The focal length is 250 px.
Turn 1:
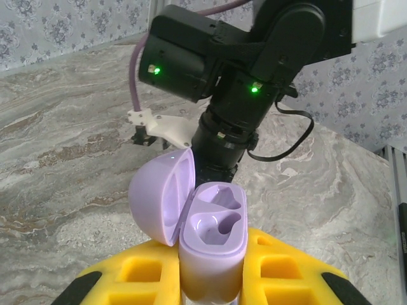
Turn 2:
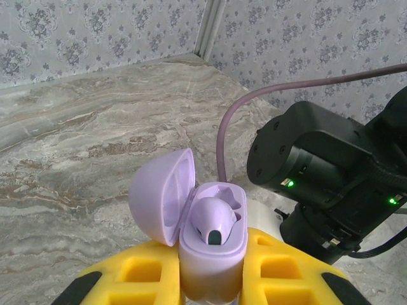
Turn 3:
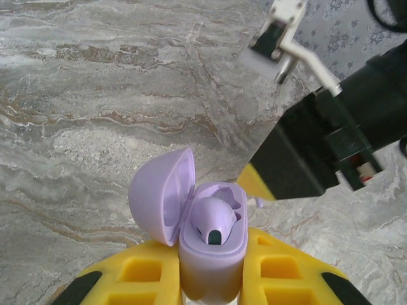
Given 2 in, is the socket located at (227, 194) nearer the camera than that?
No.
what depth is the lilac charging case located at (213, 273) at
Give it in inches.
2.6 in.
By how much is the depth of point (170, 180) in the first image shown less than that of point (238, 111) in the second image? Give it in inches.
21.2 in.
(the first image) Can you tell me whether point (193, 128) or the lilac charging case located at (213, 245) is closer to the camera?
The lilac charging case located at (213, 245).
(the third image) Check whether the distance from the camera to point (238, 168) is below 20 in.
Yes.
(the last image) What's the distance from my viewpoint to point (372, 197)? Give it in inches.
13.7 in.
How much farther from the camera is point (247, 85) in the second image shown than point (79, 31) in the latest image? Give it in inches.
20.1 in.
